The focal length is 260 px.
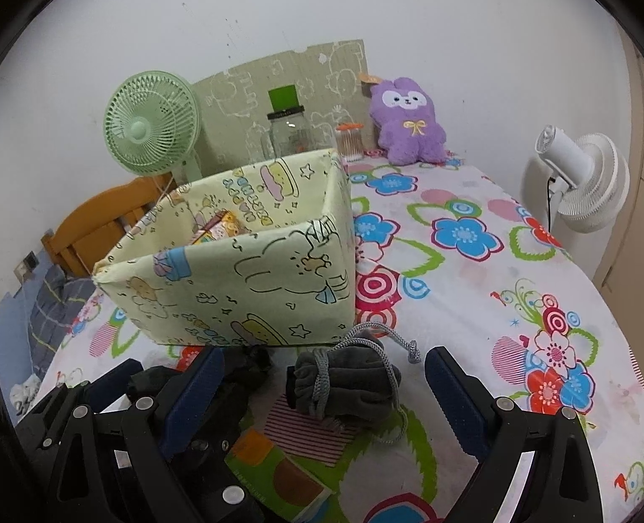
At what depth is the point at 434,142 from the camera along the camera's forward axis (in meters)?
0.414

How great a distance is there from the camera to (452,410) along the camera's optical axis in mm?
76

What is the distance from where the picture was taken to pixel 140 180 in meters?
0.573

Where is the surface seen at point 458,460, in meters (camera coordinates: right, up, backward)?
(0.073, -0.105, -0.093)

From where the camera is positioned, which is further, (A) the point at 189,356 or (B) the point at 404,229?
(B) the point at 404,229

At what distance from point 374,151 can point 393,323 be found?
47.6 cm

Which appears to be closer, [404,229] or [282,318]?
[282,318]

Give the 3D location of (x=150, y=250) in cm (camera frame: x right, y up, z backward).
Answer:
(-16.6, 1.3, -21.0)

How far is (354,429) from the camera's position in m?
0.124

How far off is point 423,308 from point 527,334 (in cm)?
8.6

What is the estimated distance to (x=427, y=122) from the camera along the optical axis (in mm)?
409

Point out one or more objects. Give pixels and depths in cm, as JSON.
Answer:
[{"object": "worktop", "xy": [472, 292], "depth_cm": 18.4}, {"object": "box", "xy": [251, 283], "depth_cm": 13.9}, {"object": "grey pouch", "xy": [347, 383], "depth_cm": 11.9}]

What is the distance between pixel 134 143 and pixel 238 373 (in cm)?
44.9

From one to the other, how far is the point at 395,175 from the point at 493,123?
15.37 inches

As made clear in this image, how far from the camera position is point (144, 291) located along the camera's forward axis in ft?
0.484

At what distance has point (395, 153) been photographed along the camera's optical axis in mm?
433

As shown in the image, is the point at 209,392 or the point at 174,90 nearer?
the point at 209,392

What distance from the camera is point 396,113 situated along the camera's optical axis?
0.416m
